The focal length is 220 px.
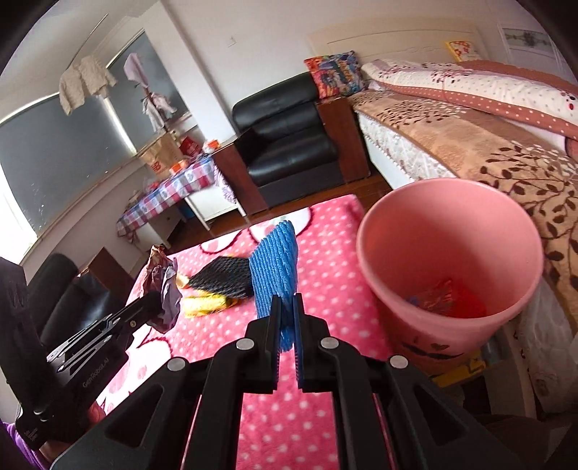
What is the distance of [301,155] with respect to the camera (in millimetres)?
1242

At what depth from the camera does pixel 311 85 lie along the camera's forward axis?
1344 millimetres

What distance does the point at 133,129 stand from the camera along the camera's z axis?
179.8 centimetres

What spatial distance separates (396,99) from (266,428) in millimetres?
1159

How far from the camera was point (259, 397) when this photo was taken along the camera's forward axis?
17.9 cm

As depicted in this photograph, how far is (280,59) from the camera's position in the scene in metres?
1.363

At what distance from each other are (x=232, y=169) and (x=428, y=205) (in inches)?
50.28

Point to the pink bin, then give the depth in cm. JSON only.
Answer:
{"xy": [452, 260], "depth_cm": 29.7}

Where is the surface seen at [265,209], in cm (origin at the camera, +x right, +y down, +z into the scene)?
(-15.2, -25.2, 154.1)

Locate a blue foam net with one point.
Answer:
(275, 268)

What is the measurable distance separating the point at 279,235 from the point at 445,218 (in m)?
0.269

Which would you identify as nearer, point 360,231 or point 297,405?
point 297,405

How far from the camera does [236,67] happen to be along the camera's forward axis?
1422 millimetres

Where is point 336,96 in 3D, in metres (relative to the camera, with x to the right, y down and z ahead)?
(0.340, -1.024, 1.259)

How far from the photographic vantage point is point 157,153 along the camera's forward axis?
156.8cm

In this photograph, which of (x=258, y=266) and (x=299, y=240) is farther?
(x=299, y=240)

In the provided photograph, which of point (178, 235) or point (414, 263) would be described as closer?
point (414, 263)

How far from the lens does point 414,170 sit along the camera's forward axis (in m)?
0.581

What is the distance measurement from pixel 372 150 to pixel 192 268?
3.664 feet
